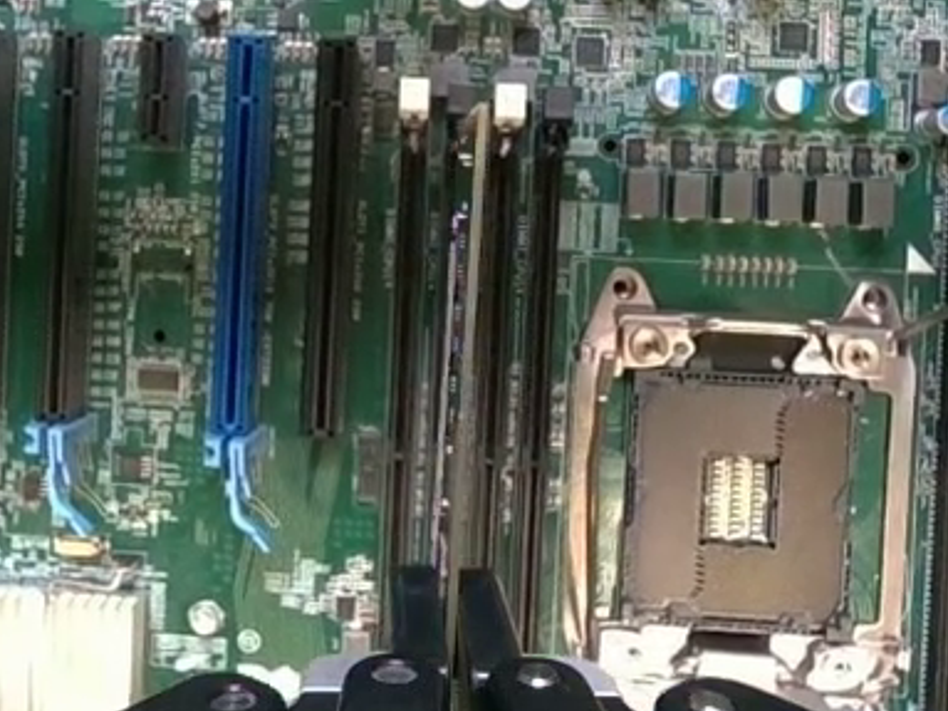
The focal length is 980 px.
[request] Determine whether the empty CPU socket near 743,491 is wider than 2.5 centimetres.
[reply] yep
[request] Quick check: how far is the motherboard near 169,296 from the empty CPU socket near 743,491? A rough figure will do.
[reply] About 14 centimetres apart.
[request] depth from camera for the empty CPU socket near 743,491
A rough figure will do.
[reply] It's 22 centimetres away.
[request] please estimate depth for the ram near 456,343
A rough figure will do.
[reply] Looks like 22 centimetres.
